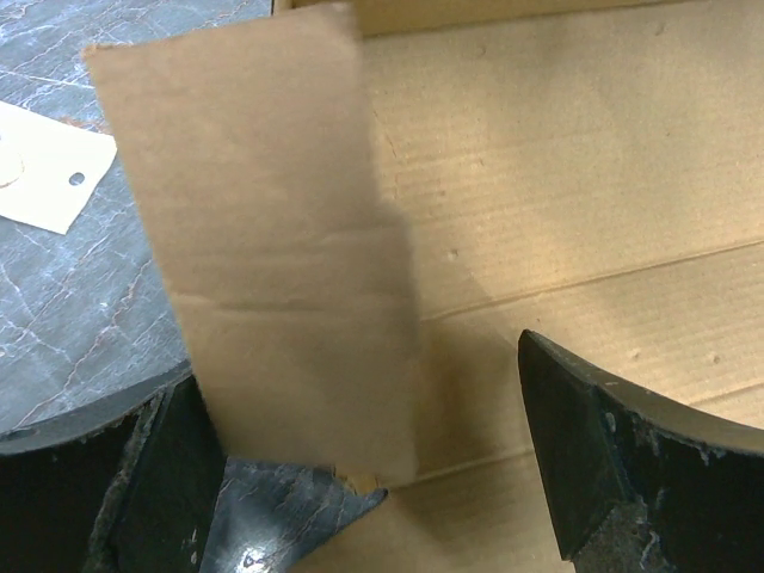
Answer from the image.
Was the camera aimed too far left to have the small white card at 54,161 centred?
No.
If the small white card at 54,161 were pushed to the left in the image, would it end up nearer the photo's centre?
No.
